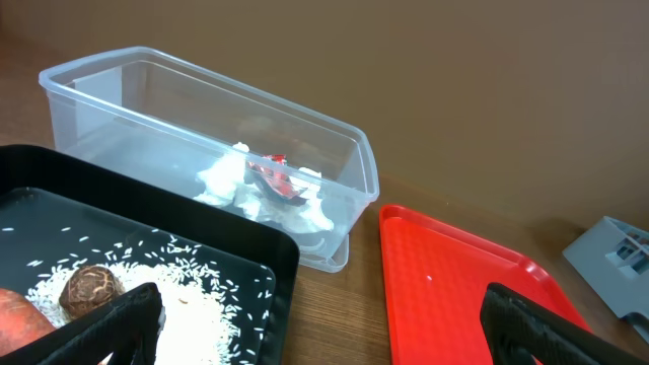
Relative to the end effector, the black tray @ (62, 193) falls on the left.
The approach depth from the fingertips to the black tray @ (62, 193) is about twenty centimetres.
